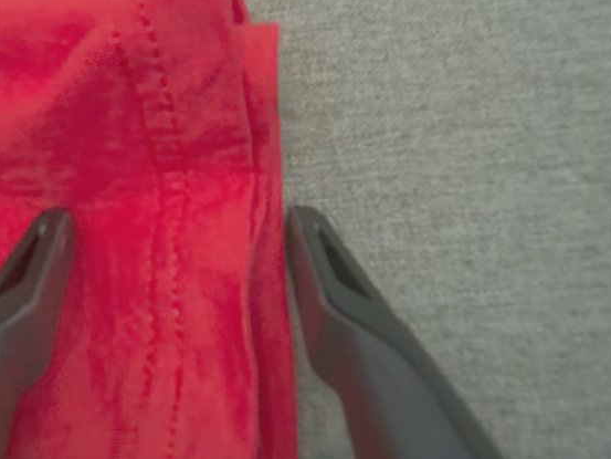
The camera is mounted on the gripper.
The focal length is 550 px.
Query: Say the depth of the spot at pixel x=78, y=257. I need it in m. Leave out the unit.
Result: 0.098
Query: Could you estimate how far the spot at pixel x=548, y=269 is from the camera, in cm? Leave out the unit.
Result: 10.6
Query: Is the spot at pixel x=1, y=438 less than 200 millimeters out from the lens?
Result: Yes
